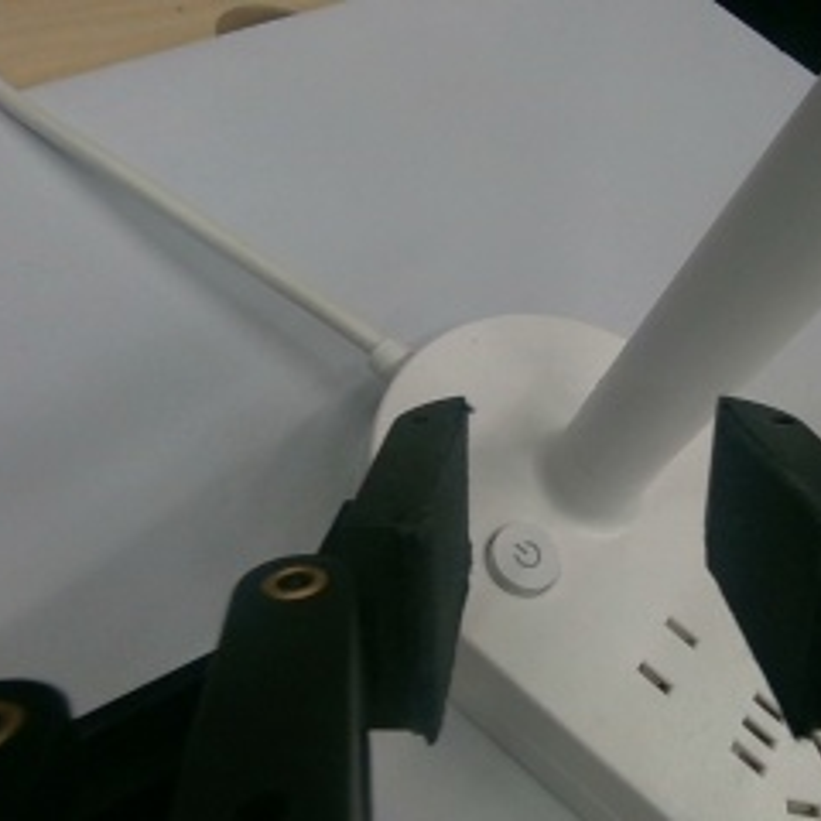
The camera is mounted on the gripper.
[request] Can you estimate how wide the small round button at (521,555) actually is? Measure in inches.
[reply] 0.6
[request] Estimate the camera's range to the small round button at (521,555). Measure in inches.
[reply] 6.1
